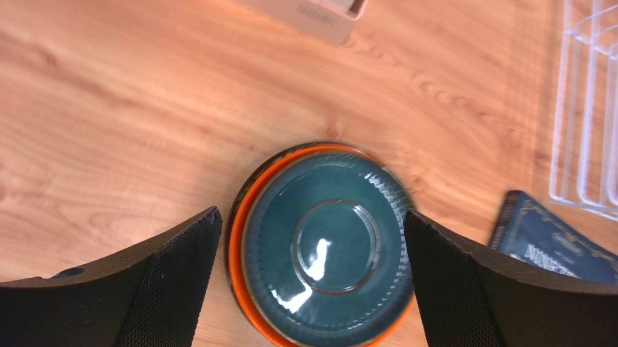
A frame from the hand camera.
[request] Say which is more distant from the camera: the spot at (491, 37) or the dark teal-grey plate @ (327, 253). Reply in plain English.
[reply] Of the spot at (491, 37) and the dark teal-grey plate @ (327, 253), the more distant from the viewpoint is the spot at (491, 37).
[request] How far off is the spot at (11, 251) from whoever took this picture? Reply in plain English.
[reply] The z-distance from the camera to the spot at (11, 251) is 19.4 cm.
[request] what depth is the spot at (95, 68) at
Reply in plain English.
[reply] The z-distance from the camera to the spot at (95, 68) is 22.2 cm.
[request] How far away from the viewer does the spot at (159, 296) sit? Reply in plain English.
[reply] The spot at (159, 296) sits 8.9 cm from the camera.
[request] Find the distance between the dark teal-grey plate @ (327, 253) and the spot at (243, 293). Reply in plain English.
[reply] Between the dark teal-grey plate @ (327, 253) and the spot at (243, 293), the distance is 6.3 cm.
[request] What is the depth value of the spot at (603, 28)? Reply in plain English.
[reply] The spot at (603, 28) lies at roughly 41.0 cm from the camera.
